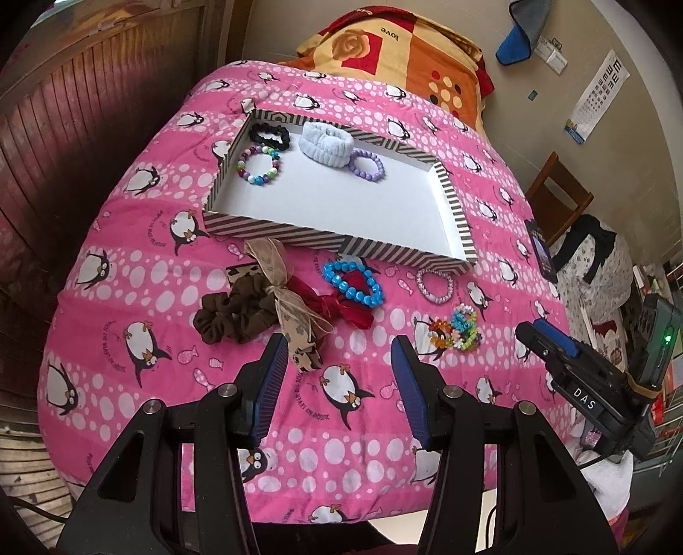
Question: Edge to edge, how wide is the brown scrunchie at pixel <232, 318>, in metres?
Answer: ~0.046 meters

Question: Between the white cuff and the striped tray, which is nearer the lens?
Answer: the striped tray

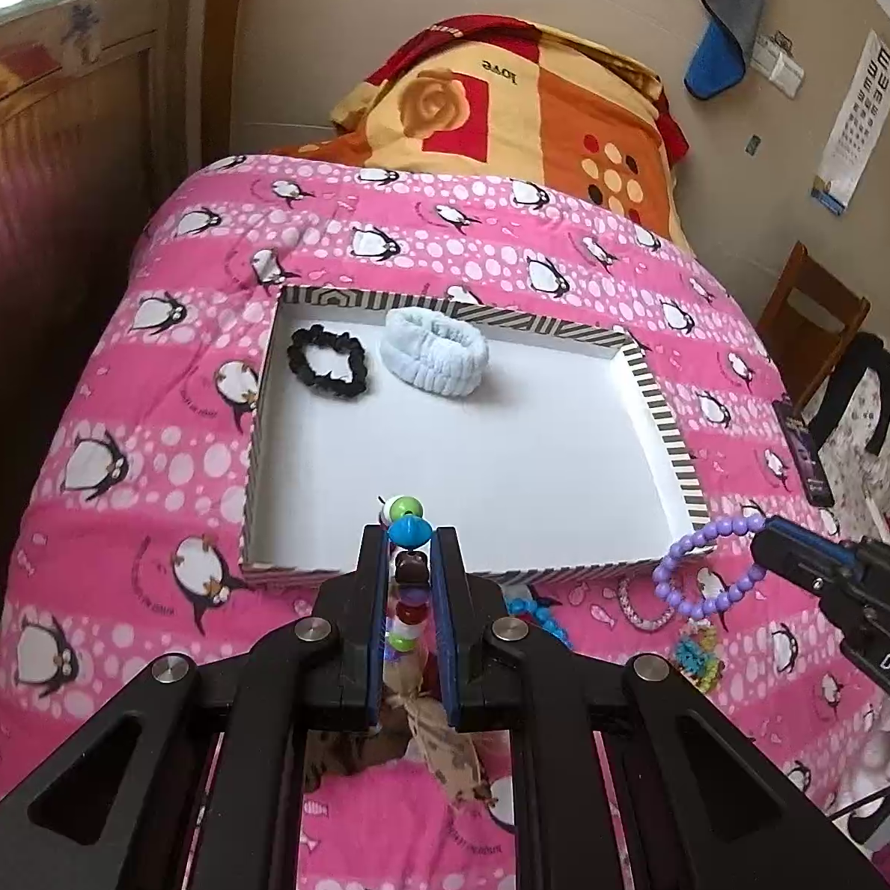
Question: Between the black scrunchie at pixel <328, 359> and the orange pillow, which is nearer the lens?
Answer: the black scrunchie

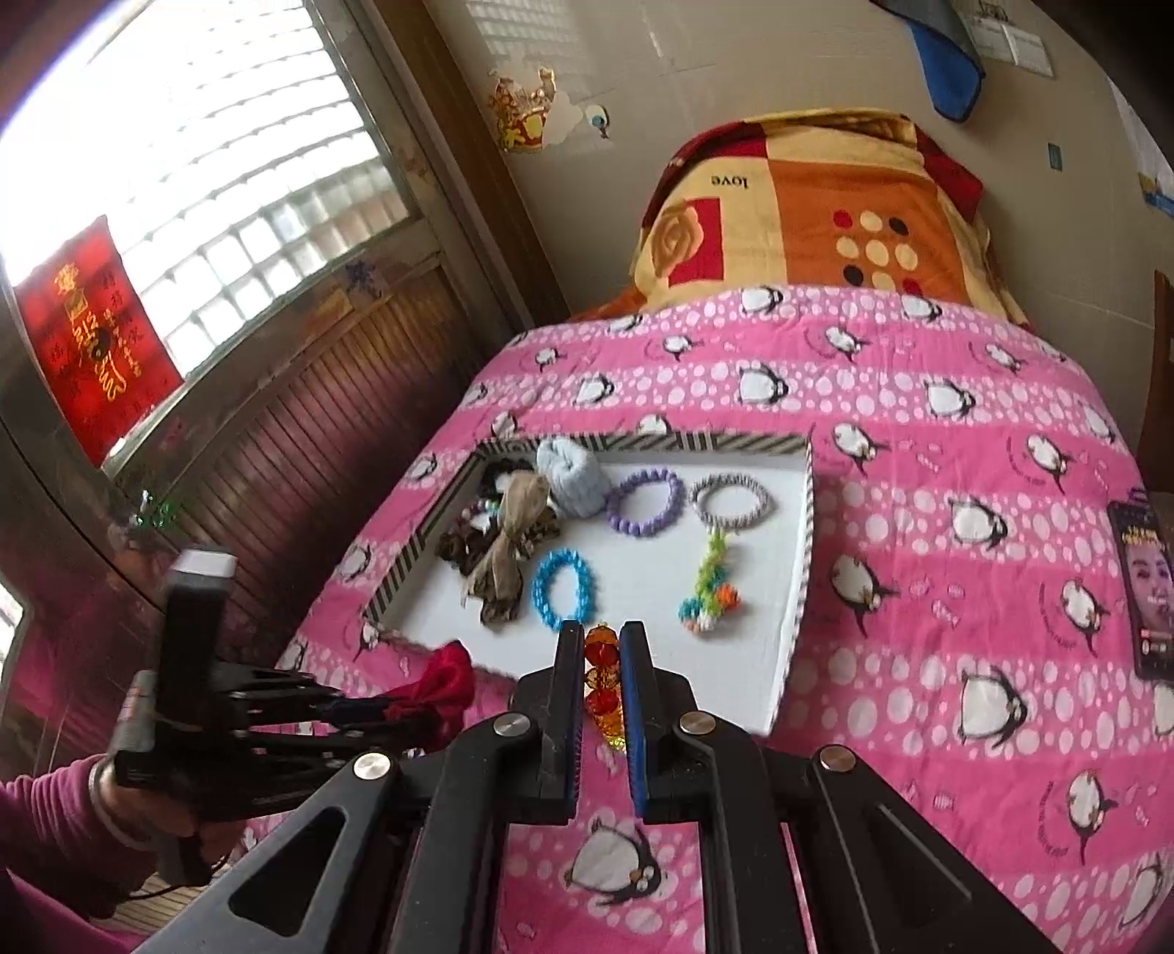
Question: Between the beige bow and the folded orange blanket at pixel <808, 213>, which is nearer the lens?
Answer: the beige bow

